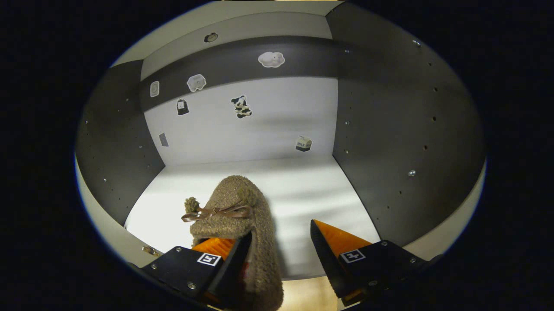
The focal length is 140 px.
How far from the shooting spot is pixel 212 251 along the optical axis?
0.244 feet

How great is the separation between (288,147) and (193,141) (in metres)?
0.246

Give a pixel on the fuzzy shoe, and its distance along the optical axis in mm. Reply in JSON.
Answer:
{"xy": [242, 215], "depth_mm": 115}

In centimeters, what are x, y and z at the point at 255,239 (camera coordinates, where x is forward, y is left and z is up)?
(10.6, 2.0, -8.3)

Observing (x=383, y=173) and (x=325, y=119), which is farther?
(x=325, y=119)

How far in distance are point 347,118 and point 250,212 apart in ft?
0.800

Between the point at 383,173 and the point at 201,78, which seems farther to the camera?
the point at 201,78

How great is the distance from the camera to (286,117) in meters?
0.287

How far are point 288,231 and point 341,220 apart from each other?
8.3 cm

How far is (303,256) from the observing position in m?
0.135

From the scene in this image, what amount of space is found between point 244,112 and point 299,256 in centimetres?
30.9

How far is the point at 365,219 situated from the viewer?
16.8 centimetres

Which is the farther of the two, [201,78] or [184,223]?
[201,78]

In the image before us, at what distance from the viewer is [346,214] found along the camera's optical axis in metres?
0.186

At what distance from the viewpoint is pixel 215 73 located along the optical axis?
212 mm

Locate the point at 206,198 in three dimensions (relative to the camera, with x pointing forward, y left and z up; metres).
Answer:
(0.240, 0.141, -0.089)

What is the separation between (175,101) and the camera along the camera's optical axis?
23.7cm

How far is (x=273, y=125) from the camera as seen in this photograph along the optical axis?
297 mm

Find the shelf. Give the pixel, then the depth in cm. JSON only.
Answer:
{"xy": [311, 190], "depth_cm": 24.8}
